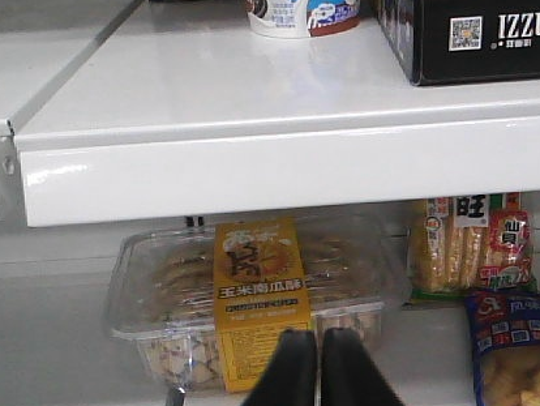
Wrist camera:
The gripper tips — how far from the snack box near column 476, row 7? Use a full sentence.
The distance separating the snack box near column 476, row 7 from the fingertips is 19.1 cm.
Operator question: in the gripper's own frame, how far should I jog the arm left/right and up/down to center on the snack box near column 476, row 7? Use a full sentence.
To center the snack box near column 476, row 7 on the tool axis, the gripper moves 6.5 cm right and 5.7 cm up.
